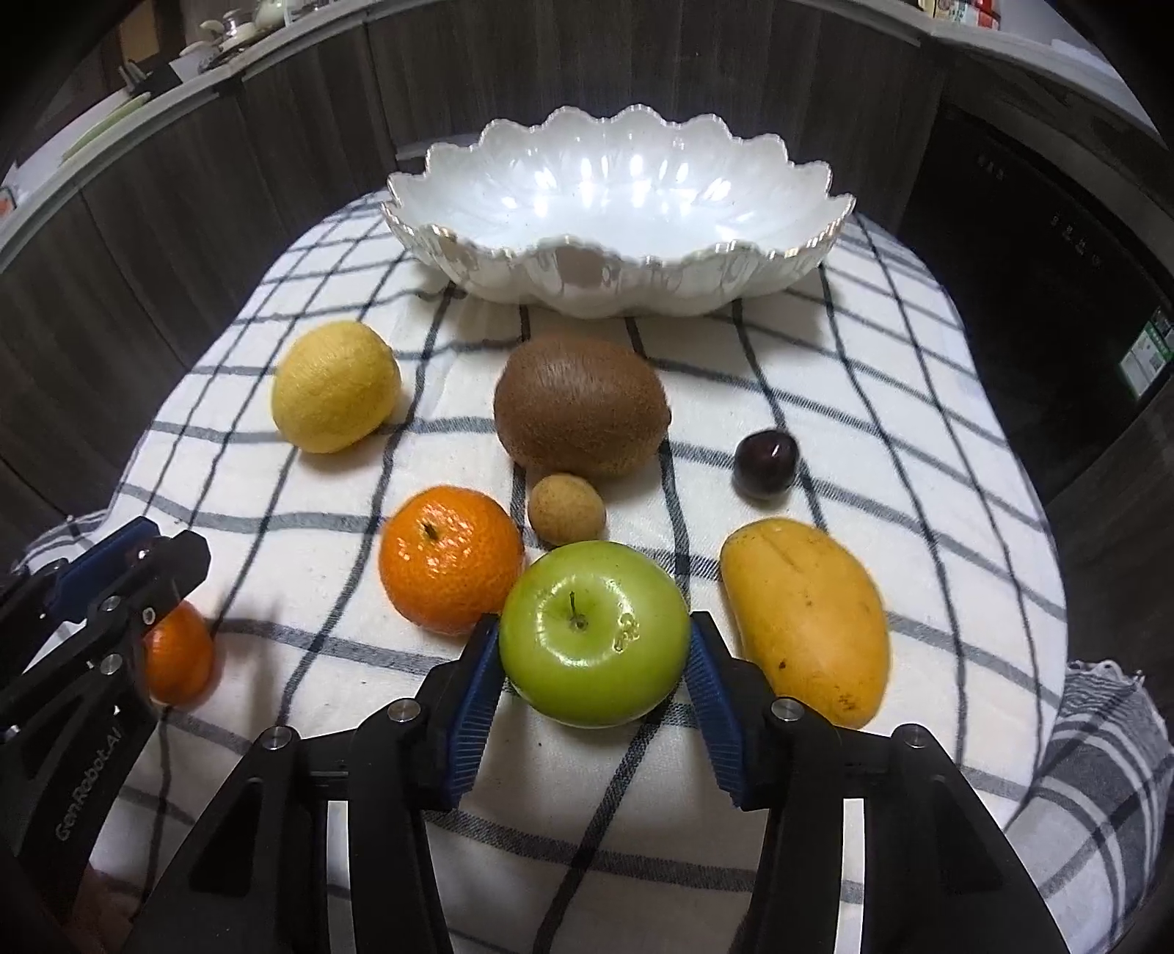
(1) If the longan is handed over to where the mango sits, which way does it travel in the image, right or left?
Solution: right
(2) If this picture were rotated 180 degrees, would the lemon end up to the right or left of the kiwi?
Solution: right
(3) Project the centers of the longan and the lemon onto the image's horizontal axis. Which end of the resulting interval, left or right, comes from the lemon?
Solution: left
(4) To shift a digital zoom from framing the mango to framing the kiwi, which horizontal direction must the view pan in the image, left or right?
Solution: left
